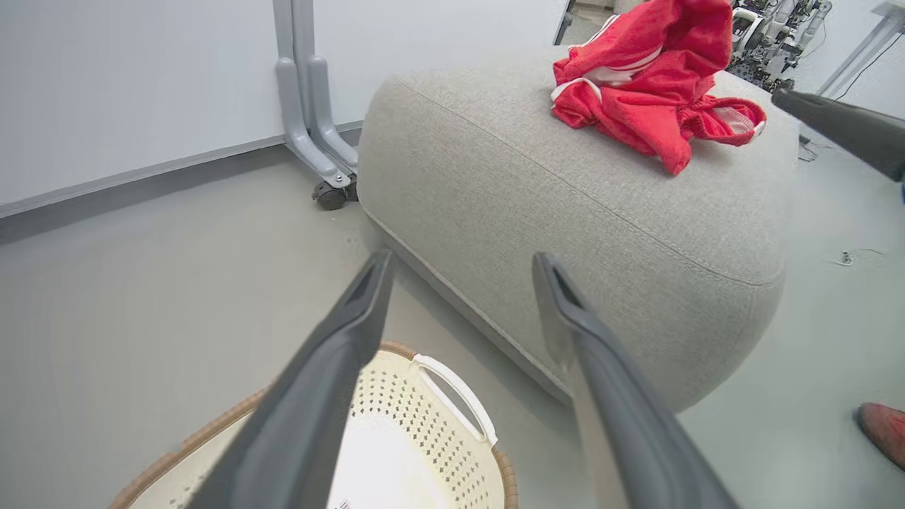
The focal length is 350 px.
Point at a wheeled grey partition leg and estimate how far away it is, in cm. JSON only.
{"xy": [298, 124], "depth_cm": 73.8}
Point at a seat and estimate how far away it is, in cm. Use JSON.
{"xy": [566, 199], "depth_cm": 34.5}
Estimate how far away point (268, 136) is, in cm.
72.2
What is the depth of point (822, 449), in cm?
55.6
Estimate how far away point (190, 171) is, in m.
0.71
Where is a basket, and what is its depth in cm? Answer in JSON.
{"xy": [425, 425], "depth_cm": 39.8}
